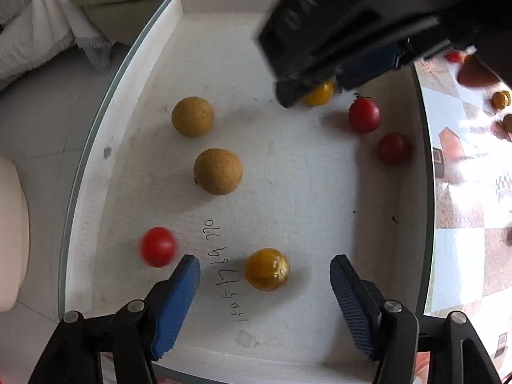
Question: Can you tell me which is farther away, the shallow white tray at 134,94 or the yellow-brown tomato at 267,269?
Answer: The shallow white tray

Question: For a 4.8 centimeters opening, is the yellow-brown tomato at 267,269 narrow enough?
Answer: Yep

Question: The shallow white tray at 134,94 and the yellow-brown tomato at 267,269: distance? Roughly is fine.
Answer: 16 centimeters

